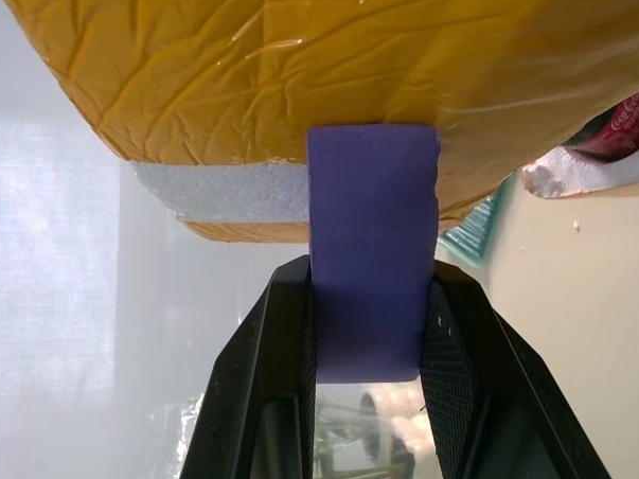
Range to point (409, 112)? about 68 millimeters
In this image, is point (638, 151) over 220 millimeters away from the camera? no
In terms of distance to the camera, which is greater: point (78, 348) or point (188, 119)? point (78, 348)
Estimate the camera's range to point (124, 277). about 546 millimeters
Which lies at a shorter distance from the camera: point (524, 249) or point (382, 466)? point (524, 249)
